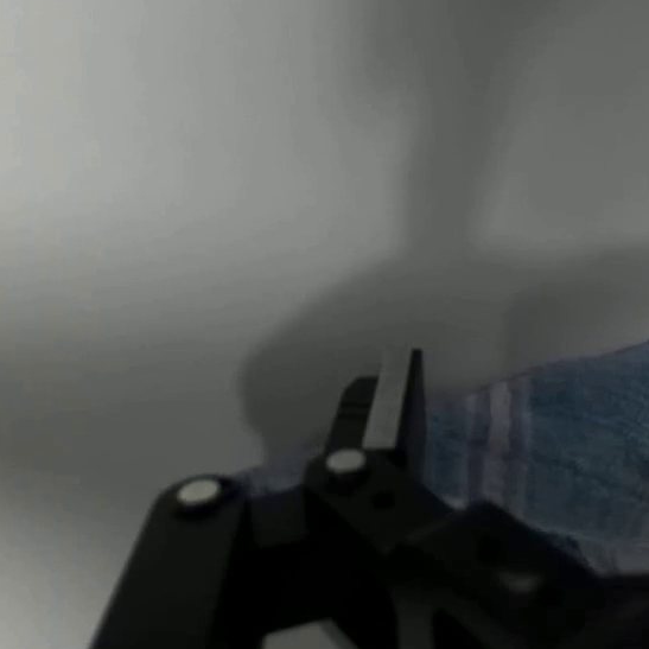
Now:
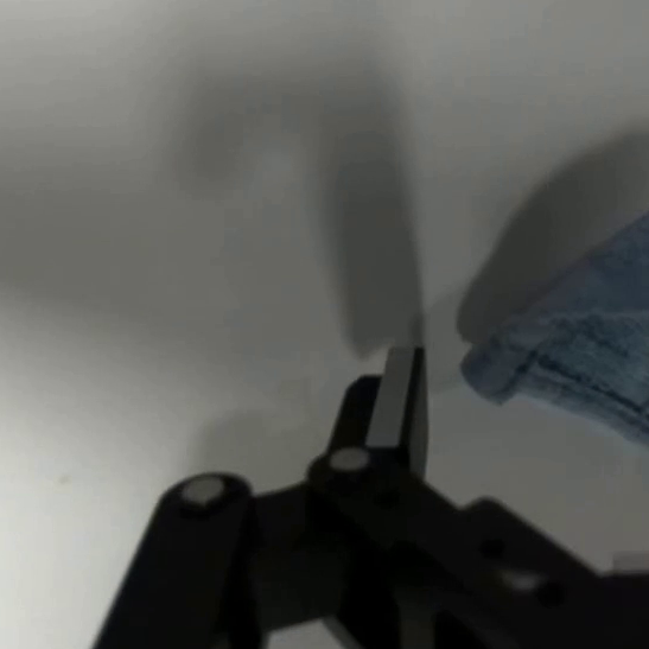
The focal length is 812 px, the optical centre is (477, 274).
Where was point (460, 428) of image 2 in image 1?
hidden
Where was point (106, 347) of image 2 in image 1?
out of view
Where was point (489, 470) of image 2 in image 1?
hidden
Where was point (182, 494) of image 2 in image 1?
on the gripper
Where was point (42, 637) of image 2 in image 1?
out of view
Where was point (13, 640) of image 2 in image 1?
out of view
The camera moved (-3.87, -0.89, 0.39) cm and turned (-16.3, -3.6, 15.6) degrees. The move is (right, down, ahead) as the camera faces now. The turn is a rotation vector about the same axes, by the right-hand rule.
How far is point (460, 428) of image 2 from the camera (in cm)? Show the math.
Match in image 1: hidden, so can't triangulate
Depth by eye ≈ 17.6 cm
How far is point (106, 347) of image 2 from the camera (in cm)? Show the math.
Match in image 1: out of view, so can't triangulate
Depth by eye ≈ 13.5 cm
